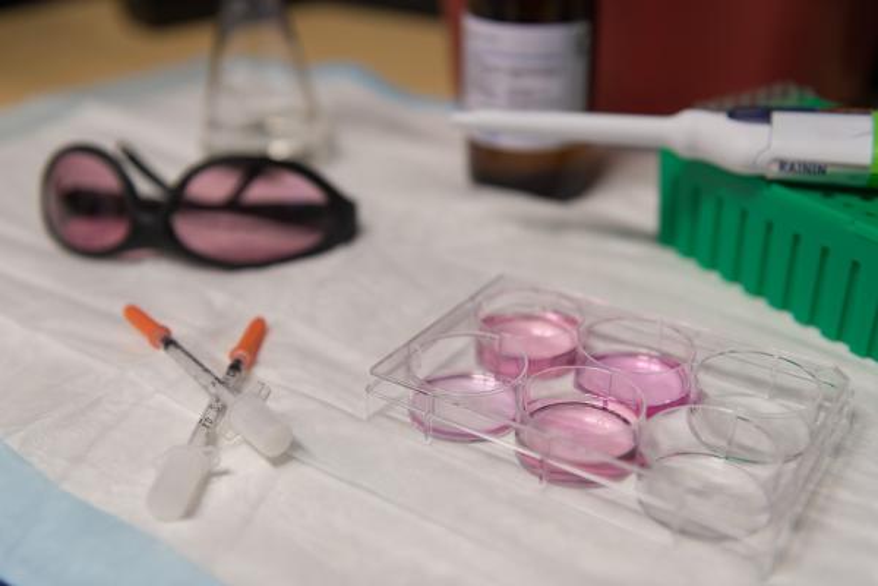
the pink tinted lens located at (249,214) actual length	62 millimetres
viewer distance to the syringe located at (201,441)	452 millimetres
